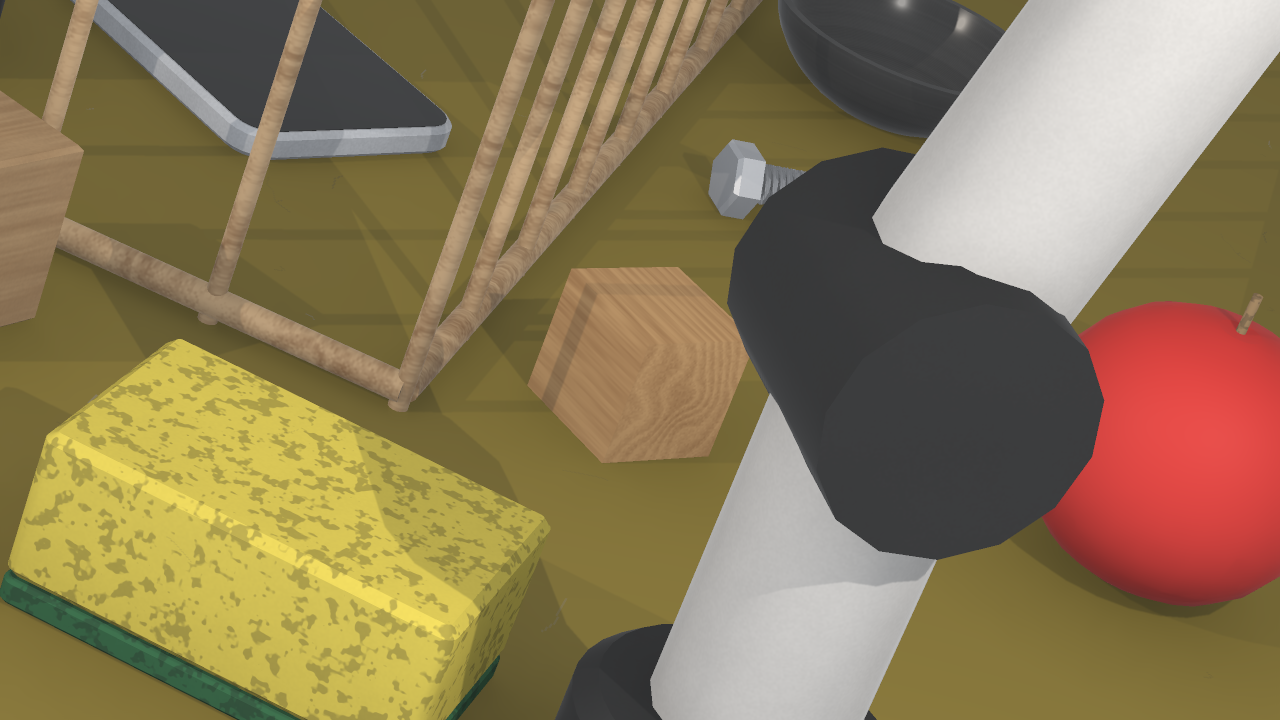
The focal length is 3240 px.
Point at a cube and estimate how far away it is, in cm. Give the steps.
Location: (639, 363)
Opposite edges: (548, 330), (731, 399)
Span in the image = √((731 − 548)² + (399 − 330)²) = 196 px
Real span ≈ 4.7 cm
Depth = focal length × real span / span in the image = 3240 × 4.7 / 196 = 77.7 cm
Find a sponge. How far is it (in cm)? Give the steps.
Location: (268, 550)
Opposite edges: (43, 448), (495, 669)
Span in the image = √((495 − 43)² + (669 − 448)²) = 503 px
Real span ≈ 10.3 cm
Depth = focal length × real span / span in the image = 3240 × 10.3 / 503 = 66.3 cm
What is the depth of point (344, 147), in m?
0.852
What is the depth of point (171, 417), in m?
0.630
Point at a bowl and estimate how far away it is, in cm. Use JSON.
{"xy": [894, 43], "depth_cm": 105.0}
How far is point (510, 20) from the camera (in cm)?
98.1
